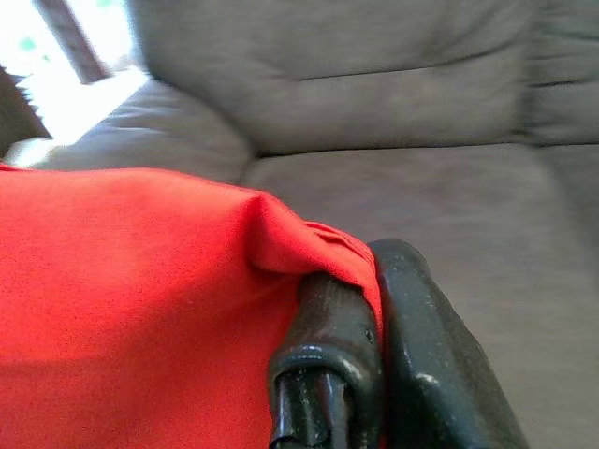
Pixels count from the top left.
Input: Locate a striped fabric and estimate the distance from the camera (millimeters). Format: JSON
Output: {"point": null, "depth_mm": null}
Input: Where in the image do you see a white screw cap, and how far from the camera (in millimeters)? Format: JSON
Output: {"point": null, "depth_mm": null}
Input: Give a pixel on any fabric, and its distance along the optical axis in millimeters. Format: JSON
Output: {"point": [132, 282], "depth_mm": 80}
